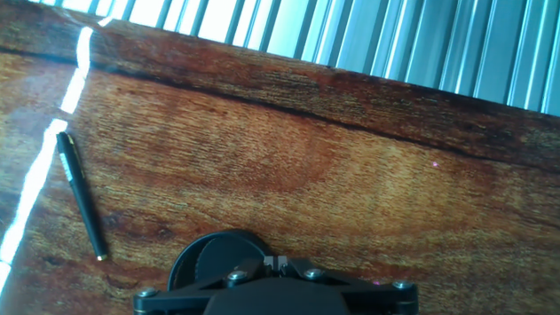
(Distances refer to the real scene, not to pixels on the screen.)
What distance separates pixel x=359, y=117 from pixel x=107, y=303? Reply in plain English.
Around 12.9 in.
More than 10 in between the camera and pixel x=107, y=303?
Yes
Need depth of pixel x=359, y=117 from the camera. Reply in plain English.
I'd estimate 17.3 in.
Depth to pixel x=23, y=190, please. Reply in plain English.
About 16.7 in.
For the log: distance between pixel x=467, y=245 and pixel x=465, y=170? Reply in plain English.
Approximately 3.1 in.
i need the depth for pixel x=63, y=118
Reply in plain English.
17.1 in or so.
what is distance of pixel x=465, y=170 to the camera
Reply in plain English.
It's about 17.1 in away.
Could you check if pixel x=467, y=245 is closer to the camera than 30 in?
Yes
